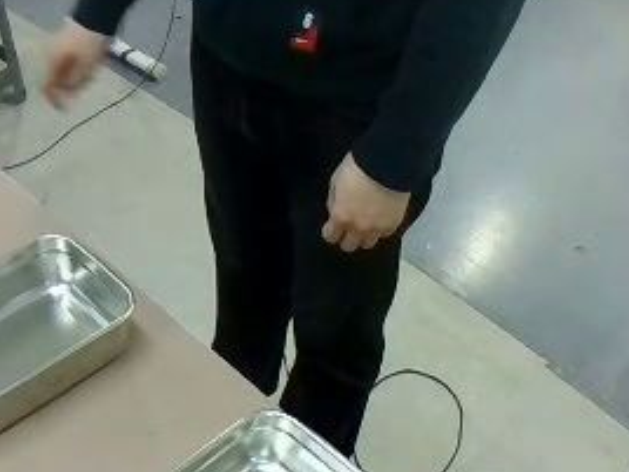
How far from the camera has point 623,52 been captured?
129.43 inches

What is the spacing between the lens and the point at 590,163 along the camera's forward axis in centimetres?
261.9

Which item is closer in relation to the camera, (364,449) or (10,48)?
(364,449)

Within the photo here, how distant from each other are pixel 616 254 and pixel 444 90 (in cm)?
161.7

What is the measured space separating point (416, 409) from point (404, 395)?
1.72 inches

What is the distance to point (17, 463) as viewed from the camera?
60.5 centimetres

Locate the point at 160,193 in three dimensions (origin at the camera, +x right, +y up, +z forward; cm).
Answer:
(-41.4, 11.9, 228.2)

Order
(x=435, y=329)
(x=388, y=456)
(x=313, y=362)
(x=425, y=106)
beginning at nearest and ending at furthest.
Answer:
(x=425, y=106) < (x=313, y=362) < (x=388, y=456) < (x=435, y=329)

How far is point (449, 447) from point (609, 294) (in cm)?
72.6

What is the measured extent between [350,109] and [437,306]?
3.753ft

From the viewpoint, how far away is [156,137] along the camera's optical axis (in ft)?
8.11

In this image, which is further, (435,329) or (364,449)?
(435,329)

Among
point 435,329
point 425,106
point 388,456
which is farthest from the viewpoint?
point 435,329

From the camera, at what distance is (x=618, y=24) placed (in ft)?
11.43

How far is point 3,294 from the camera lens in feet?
2.30

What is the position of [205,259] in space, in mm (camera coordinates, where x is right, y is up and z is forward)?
(-270, -57, 2104)

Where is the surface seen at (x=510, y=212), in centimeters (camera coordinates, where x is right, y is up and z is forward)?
(55.4, 7.4, 236.8)

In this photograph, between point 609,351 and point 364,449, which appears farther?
point 609,351

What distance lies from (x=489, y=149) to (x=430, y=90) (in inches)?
70.83

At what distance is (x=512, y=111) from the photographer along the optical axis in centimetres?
279.5

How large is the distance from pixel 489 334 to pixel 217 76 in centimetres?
115.3

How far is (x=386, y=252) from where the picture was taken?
1.16m

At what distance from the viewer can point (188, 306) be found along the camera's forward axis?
77.89 inches
